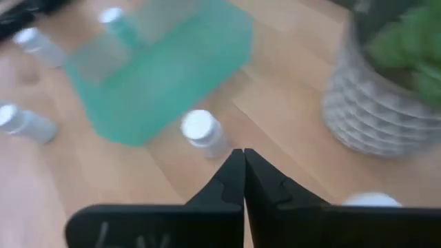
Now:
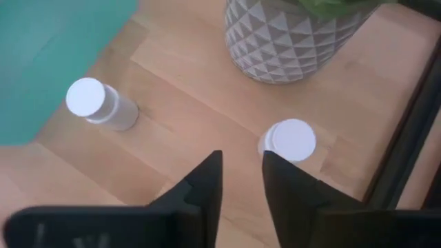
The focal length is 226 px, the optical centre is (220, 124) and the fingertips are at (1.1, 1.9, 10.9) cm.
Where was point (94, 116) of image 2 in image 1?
[197, 140]
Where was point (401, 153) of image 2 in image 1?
out of view
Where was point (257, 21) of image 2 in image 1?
[363, 95]
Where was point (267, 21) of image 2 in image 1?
[374, 98]
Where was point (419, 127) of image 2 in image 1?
out of view
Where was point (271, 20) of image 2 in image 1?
[380, 98]
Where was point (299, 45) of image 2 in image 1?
[404, 124]
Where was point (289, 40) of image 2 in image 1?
[393, 118]
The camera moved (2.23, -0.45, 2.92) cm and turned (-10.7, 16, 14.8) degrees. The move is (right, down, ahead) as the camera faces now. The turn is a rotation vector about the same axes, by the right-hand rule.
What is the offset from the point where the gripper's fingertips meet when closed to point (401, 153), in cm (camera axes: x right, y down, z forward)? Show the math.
Same point in image 1: out of view, so can't triangulate
Estimated depth ≈ 22.7 cm
Right of the camera ≈ 18.5 cm
Down from the camera ≈ 3.0 cm
From the fingertips = (right, down, depth) − fingertips = (18.5, 3.0, 22.7) − (1.1, 1.9, 10.9) = (17.4, 1.1, 11.8) cm
Between the fingers? no
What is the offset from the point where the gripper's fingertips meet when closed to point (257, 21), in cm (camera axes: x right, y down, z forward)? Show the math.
Same point in image 1: (363, 95)
Lens distortion: small
Without the rotation = (363, 95) rotated by (10.7, -16, -14.8) degrees = (276, 31)
Parallax in x = 276 − 257 = 19 px
Pixels from centre = 276 − 220 = 56 px
Depth = (focal length × move right − pixels from centre × move ahead) / parallax = (226 × 2.23 − 56 × 2.92) / 19 = (503.98 − 163.52) / 19 = 340.46 / 19 = 17.9 cm
Right of the camera = (x − centre x) × depth / focal length = (257 − 220) × 17.9 / 226 = 2.9 cm
Down from the camera = (y − centre y) × depth / focal length = (21 − 124) × 17.9 / 226 = -8.2 cm
From the fingertips = (right, down, depth) − fingertips = (2.9, -8.2, 17.9) − (1.1, 1.9, 10.9) = (1.8, -10.1, 7.0) cm
Between the fingers? no
